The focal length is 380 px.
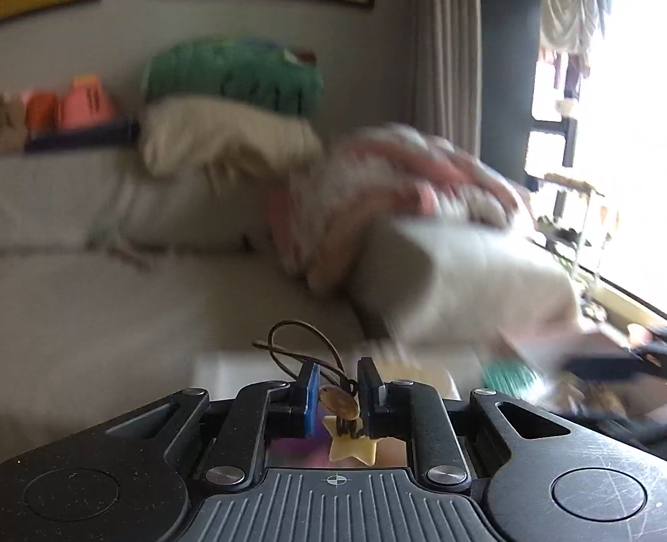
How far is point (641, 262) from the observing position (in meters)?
1.862

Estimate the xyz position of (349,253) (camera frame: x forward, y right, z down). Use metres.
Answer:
(0.693, 0.030, -0.031)

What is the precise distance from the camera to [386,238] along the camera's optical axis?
0.589 meters

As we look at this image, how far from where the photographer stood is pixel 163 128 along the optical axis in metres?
0.790

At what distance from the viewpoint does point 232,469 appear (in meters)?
0.061

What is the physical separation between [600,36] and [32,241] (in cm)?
253.5

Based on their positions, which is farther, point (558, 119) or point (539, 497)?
point (558, 119)

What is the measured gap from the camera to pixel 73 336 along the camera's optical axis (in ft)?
1.640

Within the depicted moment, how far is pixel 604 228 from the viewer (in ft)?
6.265

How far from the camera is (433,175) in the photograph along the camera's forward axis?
641mm

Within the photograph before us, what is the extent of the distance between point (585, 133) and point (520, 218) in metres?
2.417

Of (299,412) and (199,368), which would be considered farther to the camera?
(199,368)

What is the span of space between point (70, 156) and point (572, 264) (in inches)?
98.24

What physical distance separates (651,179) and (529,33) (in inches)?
66.13

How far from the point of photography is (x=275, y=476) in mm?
61

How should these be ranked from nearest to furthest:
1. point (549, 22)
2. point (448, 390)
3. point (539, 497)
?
point (539, 497) < point (448, 390) < point (549, 22)

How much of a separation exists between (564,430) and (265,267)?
0.813m

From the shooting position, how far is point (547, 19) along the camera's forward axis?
1.236 meters

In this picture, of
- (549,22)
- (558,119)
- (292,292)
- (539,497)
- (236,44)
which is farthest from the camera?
(558,119)

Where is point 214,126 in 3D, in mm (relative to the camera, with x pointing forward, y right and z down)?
(813, -281, -341)

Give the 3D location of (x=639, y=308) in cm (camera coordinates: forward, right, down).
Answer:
(172.0, 186.7, 22.3)

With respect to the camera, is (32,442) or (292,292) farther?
(292,292)

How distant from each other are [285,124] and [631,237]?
237.7 centimetres
